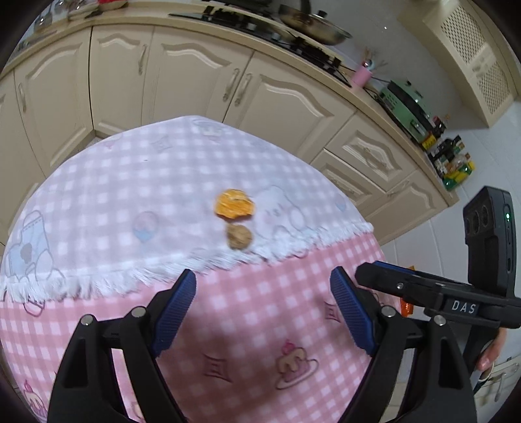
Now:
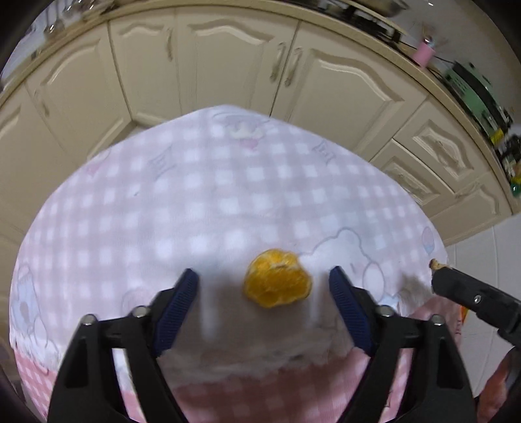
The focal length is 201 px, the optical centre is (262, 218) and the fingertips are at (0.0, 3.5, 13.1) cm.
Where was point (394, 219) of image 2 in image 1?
[310, 186]
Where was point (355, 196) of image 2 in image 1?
[280, 170]
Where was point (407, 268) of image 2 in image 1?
[322, 216]
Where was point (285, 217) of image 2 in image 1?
[236, 177]
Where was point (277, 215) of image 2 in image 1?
[232, 176]
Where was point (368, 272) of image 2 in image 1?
[292, 212]
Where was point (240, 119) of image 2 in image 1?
[209, 124]
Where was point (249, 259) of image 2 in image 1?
[216, 197]
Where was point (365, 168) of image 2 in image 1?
[288, 156]
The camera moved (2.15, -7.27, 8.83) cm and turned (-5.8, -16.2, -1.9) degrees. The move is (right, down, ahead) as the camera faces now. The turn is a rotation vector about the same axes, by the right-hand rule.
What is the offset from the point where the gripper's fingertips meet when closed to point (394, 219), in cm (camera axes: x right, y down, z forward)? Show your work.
In image 1: (310, 186)
Lens distortion: significant, but it mostly cancels in the depth
Corrected for the turn = (310, 186) rotated by (5.8, 16.2, 1.9) degrees = (380, 162)
Disparity in y = 162 − 219 = -57 px
Pixels from centre = 162 − 218 = -56 px
Depth = (focal length × move down − pixels from centre × move ahead) / disparity = (201 × (-7.27) − (-56) × 8.83) / (-57) = (-1461.27 − (-494.48)) / (-57) = -966.79 / (-57) = 17.0 cm
Right of the camera ≈ 13.3 cm
Down from the camera ≈ 0.1 cm
Offset = (right, down, depth) − fingertips = (13.3, 0.1, 17.0) − (0.0, 3.5, 13.1) = (13.3, -3.4, 3.9) cm
Between the fingers? no
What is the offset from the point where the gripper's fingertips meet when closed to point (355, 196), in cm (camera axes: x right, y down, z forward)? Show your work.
In image 1: (280, 170)
Lens distortion: small
Corrected for the turn = (280, 170) rotated by (5.8, 16.2, 1.9) degrees = (344, 145)
Disparity in y = 145 − 196 = -51 px
Pixels from centre = 145 − 218 = -73 px
Depth = (focal length × move down − pixels from centre × move ahead) / disparity = (201 × (-7.27) − (-73) × 8.83) / (-51) = (-1461.27 − (-644.59)) / (-51) = -816.68 / (-51) = 16.0 cm
Right of the camera ≈ 8.0 cm
Down from the camera ≈ -1.9 cm
Offset = (right, down, depth) − fingertips = (8.0, -1.9, 16.0) − (0.0, 3.5, 13.1) = (8.0, -5.4, 2.9) cm
Between the fingers? no
